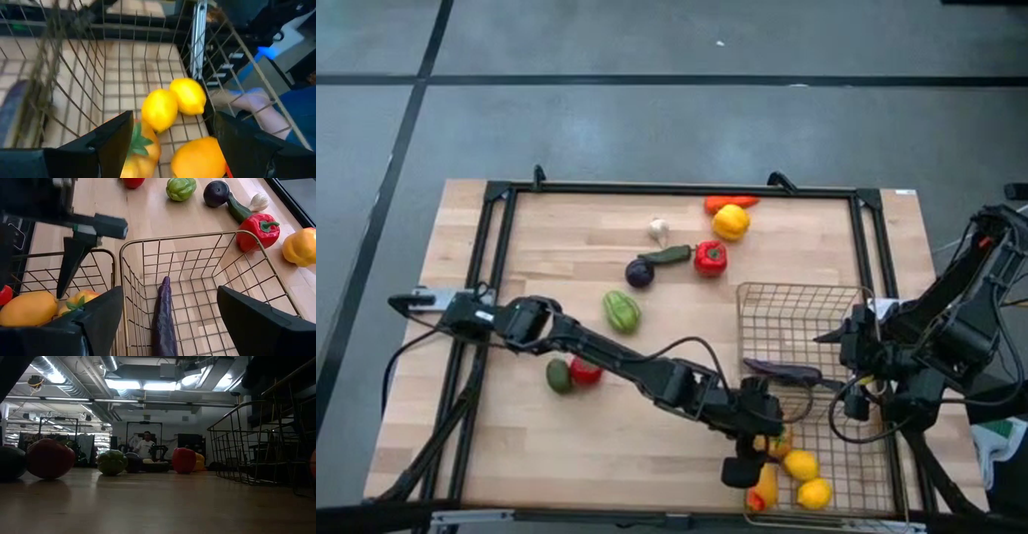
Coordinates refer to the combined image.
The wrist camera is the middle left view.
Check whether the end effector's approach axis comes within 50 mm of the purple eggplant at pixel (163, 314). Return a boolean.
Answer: false
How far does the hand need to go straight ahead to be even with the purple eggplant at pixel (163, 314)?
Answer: 13.2 cm
